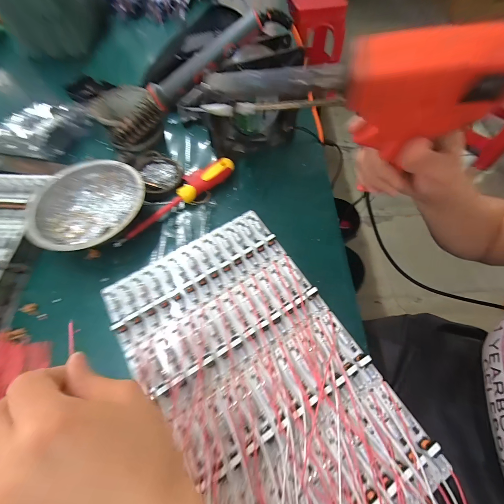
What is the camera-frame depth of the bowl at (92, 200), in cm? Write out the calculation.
Edges: (25, 224), (145, 187)
Actual span parallel to the image plane ≈ 15.2 cm
Span in the image = √((145 - 25)² + (224 - 187)²) = 126 px
Focal length ≈ 250 px
Depth = focal length · actual span / span in the image = 250 · 15.2 / 126 = 30.2 cm
